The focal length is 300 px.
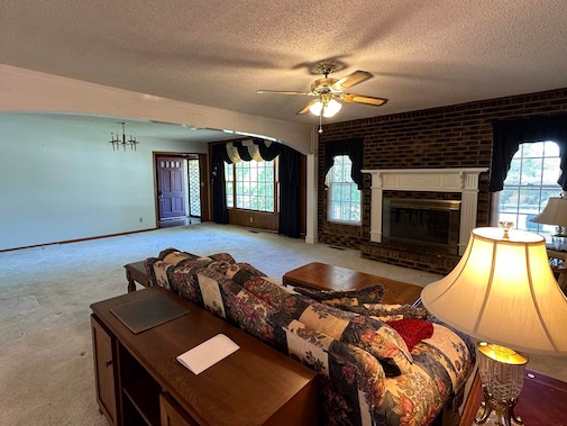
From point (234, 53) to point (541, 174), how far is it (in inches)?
155

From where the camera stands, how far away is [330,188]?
5807 millimetres

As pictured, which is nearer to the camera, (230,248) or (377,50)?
(377,50)

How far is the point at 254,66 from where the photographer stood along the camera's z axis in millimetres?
2532

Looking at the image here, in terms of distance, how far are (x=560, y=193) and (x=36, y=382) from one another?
5.37 meters

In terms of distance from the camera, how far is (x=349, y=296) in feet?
5.37

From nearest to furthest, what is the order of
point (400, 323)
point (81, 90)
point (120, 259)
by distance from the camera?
point (400, 323) → point (81, 90) → point (120, 259)

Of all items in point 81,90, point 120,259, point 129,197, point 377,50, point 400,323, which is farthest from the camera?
point 129,197

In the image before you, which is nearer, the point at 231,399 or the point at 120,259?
the point at 231,399

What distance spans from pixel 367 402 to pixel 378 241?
4.23m

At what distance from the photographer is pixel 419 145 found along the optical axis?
178 inches

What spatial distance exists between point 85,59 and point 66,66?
32 cm

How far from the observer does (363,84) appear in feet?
10.2

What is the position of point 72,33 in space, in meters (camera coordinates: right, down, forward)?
(-1.40, -1.19, 1.86)

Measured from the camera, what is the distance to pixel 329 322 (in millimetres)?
1210

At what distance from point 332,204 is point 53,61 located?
4651 mm

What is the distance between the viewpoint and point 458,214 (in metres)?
4.27

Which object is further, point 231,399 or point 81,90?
point 81,90

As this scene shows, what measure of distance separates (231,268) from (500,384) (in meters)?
1.16

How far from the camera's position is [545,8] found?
1.72m

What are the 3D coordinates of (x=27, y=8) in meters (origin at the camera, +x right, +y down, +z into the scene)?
(-1.44, -1.15, 1.57)

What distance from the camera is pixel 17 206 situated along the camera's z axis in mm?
5175

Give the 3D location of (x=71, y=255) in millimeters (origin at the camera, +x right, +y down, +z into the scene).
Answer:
(-3563, 705, 4888)
